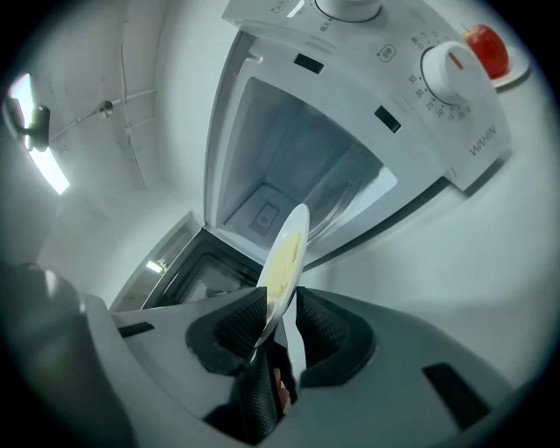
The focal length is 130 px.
What depth does the camera see the surface at <208, 172> at (cm)? Just the number.
18
Say how much deeper the surface at <199, 174> sits than the surface at <212, 157>. [cm] Just the number.
149
What's the straight distance from the surface at <212, 157> over to the surface at <344, 276> (cm)? Just the number.
25
